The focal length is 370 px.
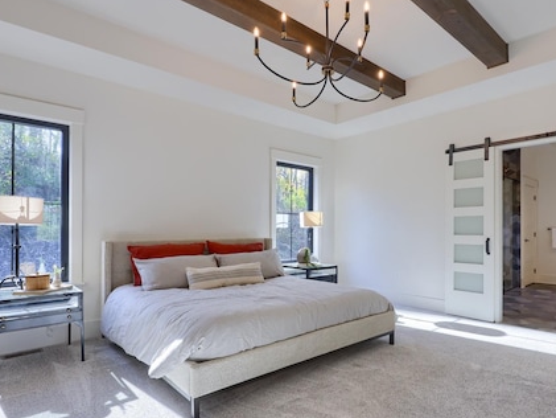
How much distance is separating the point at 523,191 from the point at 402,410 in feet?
20.8

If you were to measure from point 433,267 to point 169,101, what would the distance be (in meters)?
4.02

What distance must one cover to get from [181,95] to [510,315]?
16.4 feet

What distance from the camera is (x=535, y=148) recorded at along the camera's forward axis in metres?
7.24

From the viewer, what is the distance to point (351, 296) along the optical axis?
3.25 metres

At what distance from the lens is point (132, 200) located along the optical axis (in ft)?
14.2

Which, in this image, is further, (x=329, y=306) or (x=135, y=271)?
(x=135, y=271)

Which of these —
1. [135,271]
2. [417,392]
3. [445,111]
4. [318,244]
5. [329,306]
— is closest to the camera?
[417,392]

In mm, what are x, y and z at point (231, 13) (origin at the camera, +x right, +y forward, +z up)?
(-346, 3060, 1529)

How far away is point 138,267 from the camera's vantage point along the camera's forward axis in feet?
12.4

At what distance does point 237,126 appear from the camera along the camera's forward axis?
17.1 feet

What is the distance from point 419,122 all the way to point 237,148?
260cm

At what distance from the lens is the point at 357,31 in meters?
3.55

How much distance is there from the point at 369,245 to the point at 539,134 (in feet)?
9.16

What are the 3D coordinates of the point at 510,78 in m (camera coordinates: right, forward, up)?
(2.48, 3.77, 1.38)

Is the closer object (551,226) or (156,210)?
(156,210)

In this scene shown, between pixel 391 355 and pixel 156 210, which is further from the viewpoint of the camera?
pixel 156 210

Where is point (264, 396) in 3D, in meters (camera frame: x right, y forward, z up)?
(-0.08, 2.52, -1.30)

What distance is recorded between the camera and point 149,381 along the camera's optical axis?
9.42 feet

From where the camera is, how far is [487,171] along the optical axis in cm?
434

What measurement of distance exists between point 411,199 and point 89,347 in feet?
14.1

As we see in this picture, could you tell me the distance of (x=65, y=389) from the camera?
277 cm

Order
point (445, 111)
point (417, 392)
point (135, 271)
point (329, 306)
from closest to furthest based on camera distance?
point (417, 392)
point (329, 306)
point (135, 271)
point (445, 111)
